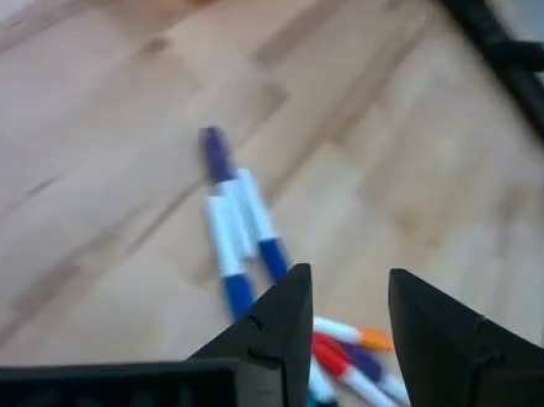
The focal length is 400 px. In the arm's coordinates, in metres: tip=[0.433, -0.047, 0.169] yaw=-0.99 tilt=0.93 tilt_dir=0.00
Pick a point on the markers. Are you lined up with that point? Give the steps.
Markers: at (235, 230)
Going straight down, the gripper lands at: (176, 331)
Gap right in the image ~ 0.026 m
Gap up in the image ~ 0.063 m
Image right, in the arm's axes = (cos(yaw), sin(yaw)) = (cos(-0.99), sin(-0.99)) = (0.549, -0.836)
Image up, in the arm's axes = (-sin(yaw), cos(yaw)) = (0.836, 0.549)
Move = gap right * image right + gap up * image up = 0.026 * (0.549, -0.836) + 0.063 * (0.836, 0.549) = (0.067, 0.013) m
Target = tip + move = (0.433, -0.047) + (0.067, 0.013) = (0.500, -0.034) m
Distance to move = sqrt(0.067**2 + 0.013**2) = 0.068 m
Lined up (within 0.02 m)? 0.068 >= 0.02, so no
